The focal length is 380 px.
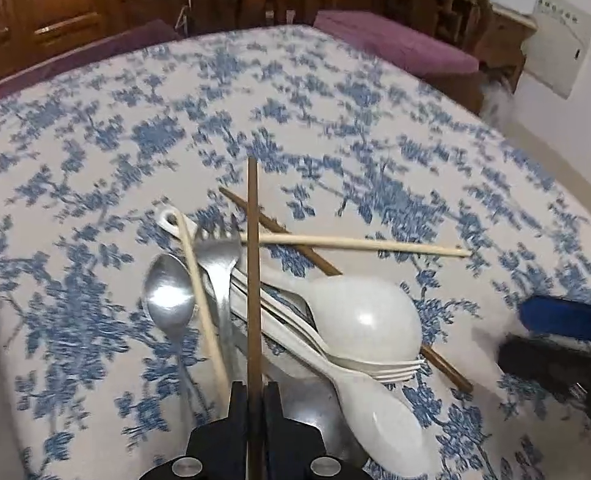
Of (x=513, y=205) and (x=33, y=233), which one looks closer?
(x=33, y=233)

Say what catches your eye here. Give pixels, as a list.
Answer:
- dark wooden chopstick (254,275)

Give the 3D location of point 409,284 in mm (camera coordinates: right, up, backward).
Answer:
(71, -26, -225)

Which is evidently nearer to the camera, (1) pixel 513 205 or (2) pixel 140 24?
(1) pixel 513 205

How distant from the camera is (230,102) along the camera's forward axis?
0.367 meters

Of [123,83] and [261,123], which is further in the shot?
[123,83]

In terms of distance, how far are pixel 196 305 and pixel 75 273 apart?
8.6cm

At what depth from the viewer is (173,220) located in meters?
0.239

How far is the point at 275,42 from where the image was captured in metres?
0.532

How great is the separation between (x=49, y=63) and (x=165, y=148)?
2.799 ft

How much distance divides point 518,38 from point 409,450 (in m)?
1.732

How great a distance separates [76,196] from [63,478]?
0.206 meters

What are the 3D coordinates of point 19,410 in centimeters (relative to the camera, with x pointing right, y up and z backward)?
(-14.3, -8.4, -14.1)

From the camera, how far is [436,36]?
3.755ft

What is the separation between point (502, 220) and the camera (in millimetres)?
285

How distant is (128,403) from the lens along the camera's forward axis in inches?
6.14

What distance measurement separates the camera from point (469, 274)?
237 mm

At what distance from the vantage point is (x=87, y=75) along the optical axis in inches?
17.05
